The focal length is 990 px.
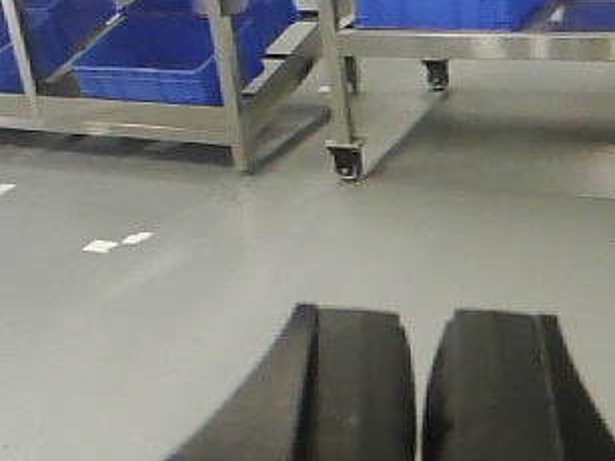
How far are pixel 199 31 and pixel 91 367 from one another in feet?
3.917

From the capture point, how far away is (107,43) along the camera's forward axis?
8.688 ft

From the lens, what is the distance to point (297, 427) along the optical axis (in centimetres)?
9.6

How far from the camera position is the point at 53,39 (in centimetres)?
276.8

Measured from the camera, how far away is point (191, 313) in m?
1.923

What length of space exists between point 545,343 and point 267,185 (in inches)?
90.48

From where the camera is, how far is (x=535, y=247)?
6.526 feet

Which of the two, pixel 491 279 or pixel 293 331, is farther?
pixel 491 279

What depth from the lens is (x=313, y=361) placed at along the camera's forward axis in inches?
4.28

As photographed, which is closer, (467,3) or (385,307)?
(385,307)

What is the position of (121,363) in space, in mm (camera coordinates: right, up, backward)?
(-326, -232, -1803)

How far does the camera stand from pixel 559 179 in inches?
88.78

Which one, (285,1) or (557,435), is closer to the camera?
(557,435)

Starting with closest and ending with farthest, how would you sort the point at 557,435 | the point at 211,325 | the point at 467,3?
the point at 557,435 → the point at 211,325 → the point at 467,3

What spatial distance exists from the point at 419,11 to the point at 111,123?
86.0 centimetres

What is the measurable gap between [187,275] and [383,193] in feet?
1.687

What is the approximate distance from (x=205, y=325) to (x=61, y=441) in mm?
353

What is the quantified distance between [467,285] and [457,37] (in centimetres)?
57.8

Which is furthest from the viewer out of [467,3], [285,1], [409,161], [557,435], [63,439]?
[285,1]

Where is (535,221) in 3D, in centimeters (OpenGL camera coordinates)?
(48.6, 1.8, -208.7)

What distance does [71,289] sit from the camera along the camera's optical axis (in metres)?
2.060

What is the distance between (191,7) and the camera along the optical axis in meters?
2.745

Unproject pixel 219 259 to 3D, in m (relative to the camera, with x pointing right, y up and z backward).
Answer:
(-0.184, -0.059, -2.102)
